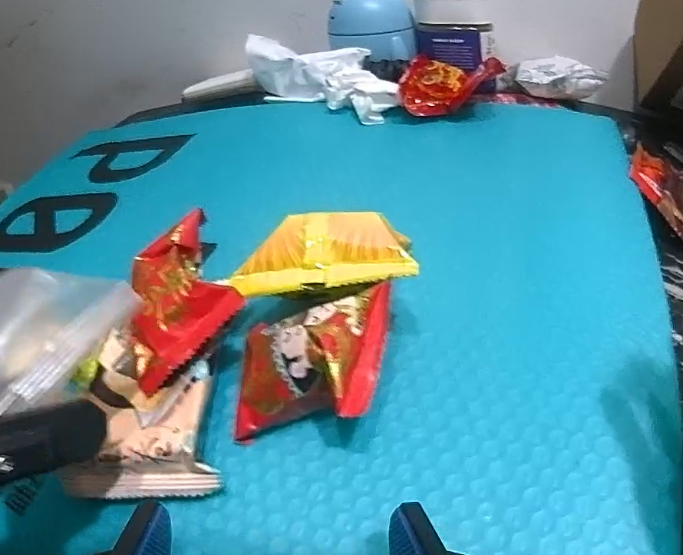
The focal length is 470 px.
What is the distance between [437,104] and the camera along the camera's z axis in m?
0.35

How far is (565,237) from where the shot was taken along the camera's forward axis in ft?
0.73

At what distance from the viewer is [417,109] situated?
347 mm

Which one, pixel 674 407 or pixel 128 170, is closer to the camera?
pixel 674 407

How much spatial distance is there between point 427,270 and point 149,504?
0.534ft

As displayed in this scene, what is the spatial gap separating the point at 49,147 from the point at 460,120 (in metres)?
0.70

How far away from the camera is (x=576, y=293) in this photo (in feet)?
0.63

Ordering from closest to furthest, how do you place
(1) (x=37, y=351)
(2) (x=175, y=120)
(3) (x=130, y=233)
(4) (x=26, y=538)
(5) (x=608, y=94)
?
(1) (x=37, y=351) → (4) (x=26, y=538) → (3) (x=130, y=233) → (5) (x=608, y=94) → (2) (x=175, y=120)

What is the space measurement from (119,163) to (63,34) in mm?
335

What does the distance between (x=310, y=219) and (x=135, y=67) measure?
0.52 m

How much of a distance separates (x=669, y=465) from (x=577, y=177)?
0.624 feet

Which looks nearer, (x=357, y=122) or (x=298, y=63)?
(x=357, y=122)

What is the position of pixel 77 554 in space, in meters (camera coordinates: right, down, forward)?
(-0.099, 0.101, 0.134)

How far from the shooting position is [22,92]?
63.0cm

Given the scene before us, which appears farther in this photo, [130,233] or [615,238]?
[130,233]

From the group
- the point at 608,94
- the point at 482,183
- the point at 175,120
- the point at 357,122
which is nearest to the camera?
the point at 482,183

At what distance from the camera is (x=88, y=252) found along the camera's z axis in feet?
0.98

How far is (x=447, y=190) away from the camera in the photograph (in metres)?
0.27

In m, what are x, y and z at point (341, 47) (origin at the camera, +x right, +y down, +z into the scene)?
(0.006, -0.219, 0.408)

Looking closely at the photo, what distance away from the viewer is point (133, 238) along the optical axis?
29.8cm

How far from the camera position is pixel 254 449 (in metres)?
0.16

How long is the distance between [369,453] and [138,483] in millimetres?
83

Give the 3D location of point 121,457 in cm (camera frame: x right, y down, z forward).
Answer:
(-7.7, 6.1, 14.3)
